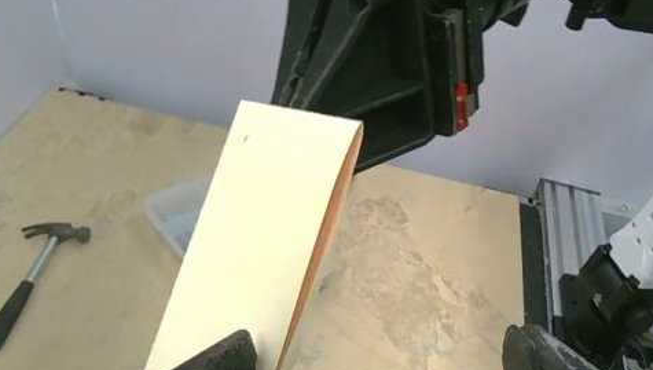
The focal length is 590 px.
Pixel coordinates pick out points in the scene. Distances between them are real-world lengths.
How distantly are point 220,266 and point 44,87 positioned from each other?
2.768 feet

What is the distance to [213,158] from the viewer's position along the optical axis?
86.2cm

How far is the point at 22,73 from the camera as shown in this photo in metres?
0.875

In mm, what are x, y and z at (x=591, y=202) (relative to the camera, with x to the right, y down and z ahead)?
(413, 26, 872)

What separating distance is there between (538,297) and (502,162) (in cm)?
24.5

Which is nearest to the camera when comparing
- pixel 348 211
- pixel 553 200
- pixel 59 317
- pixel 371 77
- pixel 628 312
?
pixel 371 77

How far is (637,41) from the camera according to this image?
72.4 centimetres

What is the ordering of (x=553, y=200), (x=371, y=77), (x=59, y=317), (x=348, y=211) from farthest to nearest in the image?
(x=553, y=200) > (x=348, y=211) > (x=59, y=317) > (x=371, y=77)

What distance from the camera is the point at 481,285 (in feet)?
2.412

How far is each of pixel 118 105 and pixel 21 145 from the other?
0.145 meters

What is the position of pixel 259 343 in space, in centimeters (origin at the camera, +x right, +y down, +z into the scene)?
(-1.7, 4.2, 15.7)

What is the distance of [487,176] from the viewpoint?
35.99 inches

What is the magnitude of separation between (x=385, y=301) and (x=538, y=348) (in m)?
0.593

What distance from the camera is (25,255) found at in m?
0.704

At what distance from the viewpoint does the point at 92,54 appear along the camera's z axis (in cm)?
94.7

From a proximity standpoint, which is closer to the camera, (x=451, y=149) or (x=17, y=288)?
(x=17, y=288)

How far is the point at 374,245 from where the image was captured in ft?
2.514

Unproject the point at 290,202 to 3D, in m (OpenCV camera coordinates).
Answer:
(-0.009, 0.005, 0.171)

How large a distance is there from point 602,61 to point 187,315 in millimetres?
728

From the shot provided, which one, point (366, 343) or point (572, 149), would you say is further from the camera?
point (572, 149)

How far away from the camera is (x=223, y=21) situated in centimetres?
85.5

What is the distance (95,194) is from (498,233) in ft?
1.731
